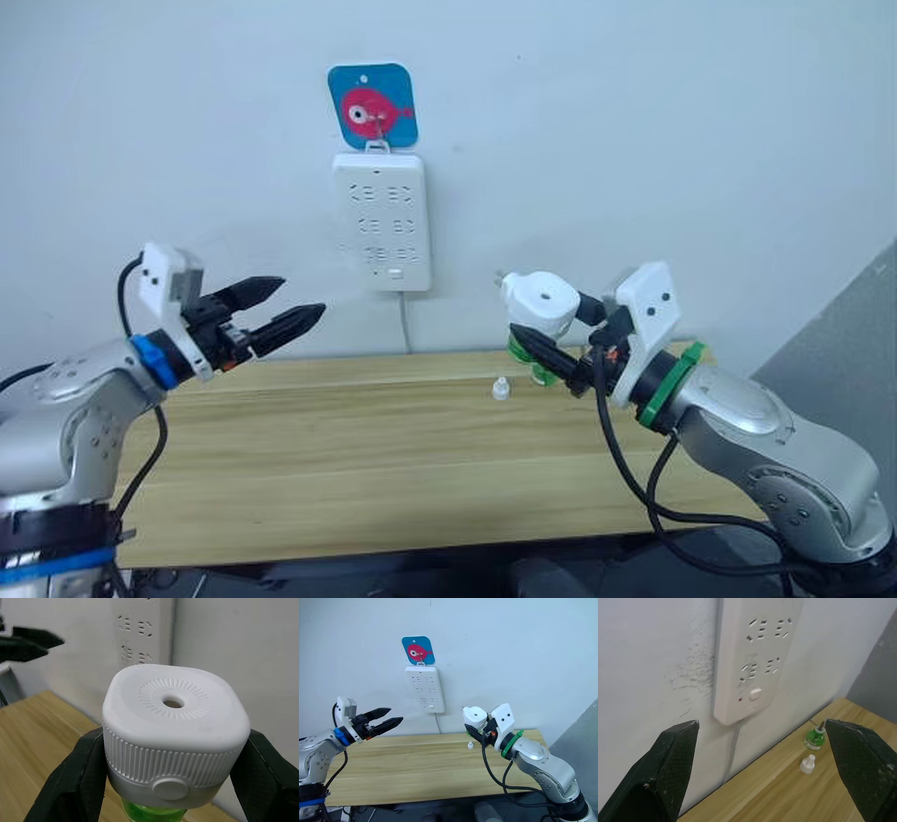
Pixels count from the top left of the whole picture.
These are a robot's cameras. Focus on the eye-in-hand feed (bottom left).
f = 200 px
Of the two, the green bottle seen at (151, 817) and the mosquito repellent heater seen at (174, 741), the farther is the green bottle.
The camera is separated from pixel (228, 773) by 2.9 inches.
Comparing how far pixel (158, 718) and pixel (49, 733) are from the camera, the nearer is pixel (158, 718).
The distance of pixel (211, 676) from the green bottle seen at (151, 817) is about 2.9 inches.
Measured point to point, pixel (205, 676) and the mosquito repellent heater seen at (174, 741) are 1.9 inches apart.
